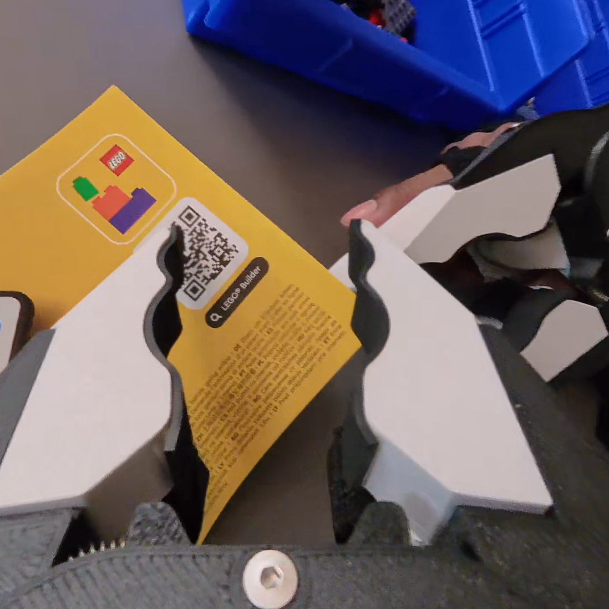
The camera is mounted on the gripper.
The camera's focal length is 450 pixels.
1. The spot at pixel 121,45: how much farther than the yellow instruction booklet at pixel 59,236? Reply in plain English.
The extra depth of the spot at pixel 121,45 over the yellow instruction booklet at pixel 59,236 is 1.2 inches.
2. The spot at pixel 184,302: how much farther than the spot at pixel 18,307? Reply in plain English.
The extra depth of the spot at pixel 184,302 over the spot at pixel 18,307 is 1.0 inches.
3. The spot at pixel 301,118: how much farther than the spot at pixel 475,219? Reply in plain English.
The extra depth of the spot at pixel 301,118 over the spot at pixel 475,219 is 3.0 inches.
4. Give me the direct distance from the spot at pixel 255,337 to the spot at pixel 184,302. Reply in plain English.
The Euclidean distance from the spot at pixel 255,337 to the spot at pixel 184,302 measures 1.1 inches.
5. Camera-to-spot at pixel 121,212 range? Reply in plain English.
The spot at pixel 121,212 lies at roughly 5.8 inches from the camera.
